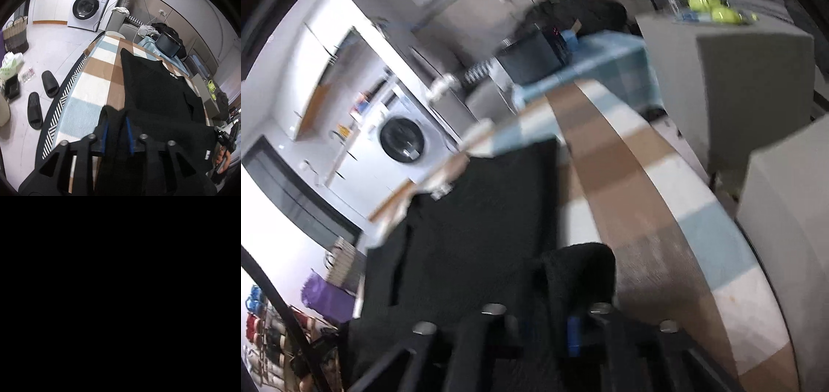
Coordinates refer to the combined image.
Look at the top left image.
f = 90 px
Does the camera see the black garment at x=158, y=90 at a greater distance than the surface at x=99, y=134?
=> yes
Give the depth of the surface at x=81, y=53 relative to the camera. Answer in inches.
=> About 42 in from the camera.
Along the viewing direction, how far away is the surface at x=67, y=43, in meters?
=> That's 1.08 m.
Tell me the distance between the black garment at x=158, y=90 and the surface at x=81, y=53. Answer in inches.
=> approx 44 in
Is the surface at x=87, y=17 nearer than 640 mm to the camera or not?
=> no
